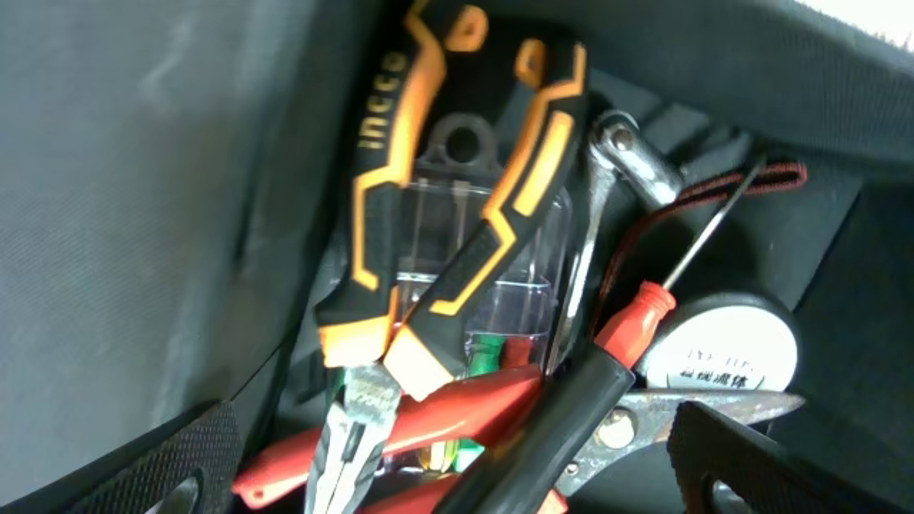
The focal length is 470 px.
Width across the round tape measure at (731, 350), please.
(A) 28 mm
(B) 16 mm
A
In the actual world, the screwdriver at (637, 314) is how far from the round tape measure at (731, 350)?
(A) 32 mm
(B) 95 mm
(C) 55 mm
A
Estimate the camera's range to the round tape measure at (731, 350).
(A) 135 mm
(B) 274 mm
A
